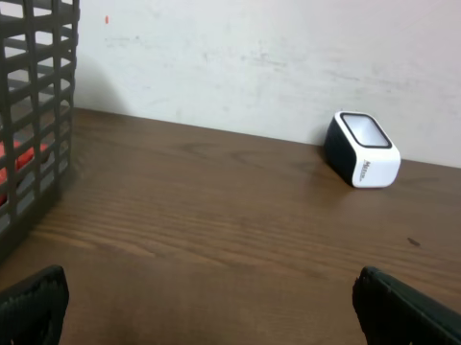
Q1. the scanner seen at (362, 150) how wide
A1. 13.7 cm

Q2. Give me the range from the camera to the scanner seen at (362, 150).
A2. 46.4 cm

